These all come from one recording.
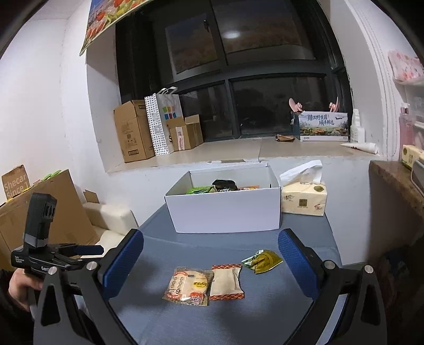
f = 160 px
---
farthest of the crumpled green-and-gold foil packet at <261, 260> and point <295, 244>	crumpled green-and-gold foil packet at <261, 260>
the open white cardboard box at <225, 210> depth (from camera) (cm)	39
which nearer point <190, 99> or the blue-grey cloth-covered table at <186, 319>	blue-grey cloth-covered table at <186, 319>
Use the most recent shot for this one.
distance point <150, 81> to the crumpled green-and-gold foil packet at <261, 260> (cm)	151
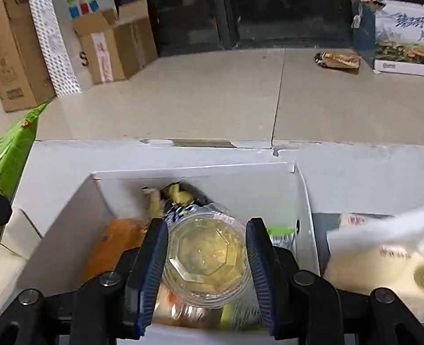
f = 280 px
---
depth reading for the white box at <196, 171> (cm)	34
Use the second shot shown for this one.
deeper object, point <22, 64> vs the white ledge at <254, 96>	point <22, 64>
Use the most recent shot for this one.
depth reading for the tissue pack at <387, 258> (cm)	22
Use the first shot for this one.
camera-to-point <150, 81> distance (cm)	117
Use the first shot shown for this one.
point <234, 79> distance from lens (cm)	92
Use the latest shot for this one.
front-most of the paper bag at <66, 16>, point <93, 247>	point <93, 247>
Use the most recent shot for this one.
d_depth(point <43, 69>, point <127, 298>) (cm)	60
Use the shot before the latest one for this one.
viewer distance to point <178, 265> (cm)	33
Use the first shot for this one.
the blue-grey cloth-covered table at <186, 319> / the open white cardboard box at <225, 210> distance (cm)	26
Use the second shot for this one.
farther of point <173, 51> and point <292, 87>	point <173, 51>
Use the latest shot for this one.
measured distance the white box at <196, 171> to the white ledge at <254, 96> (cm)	20
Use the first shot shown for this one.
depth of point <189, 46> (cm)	96
